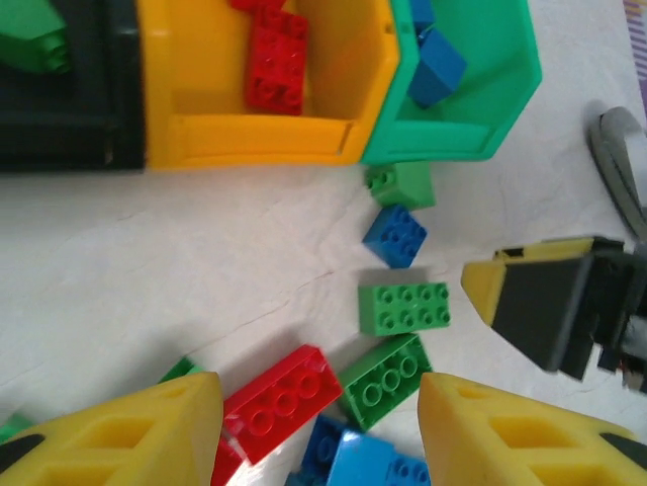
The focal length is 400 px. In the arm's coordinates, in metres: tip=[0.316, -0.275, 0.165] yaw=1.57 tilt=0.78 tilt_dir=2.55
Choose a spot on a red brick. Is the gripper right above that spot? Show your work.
Red brick: at (281, 399)
Spot straight below the gripper: (193, 347)
Error right in the picture ≈ 0.045 m
Error up in the picture ≈ -0.028 m
Picture right, in the arm's axes = (cos(yaw), sin(yaw)) = (cos(1.57), sin(1.57)) = (0.001, 1.000)
Picture up, in the arm's axes = (-sin(yaw), cos(yaw)) = (-1.000, 0.001)
Move = error right * picture right + error up * picture up = 0.045 * (0.001, 1.000) + (-0.028) * (-1.000, 0.001) = (0.028, 0.045) m
New position = tip + move = (0.316, -0.275) + (0.028, 0.045) = (0.344, -0.230) m
Distance to move = sqrt(0.028^2 + 0.045^2) = 0.053 m
Lined up (within 0.02 m)? 0.053 >= 0.02, so no
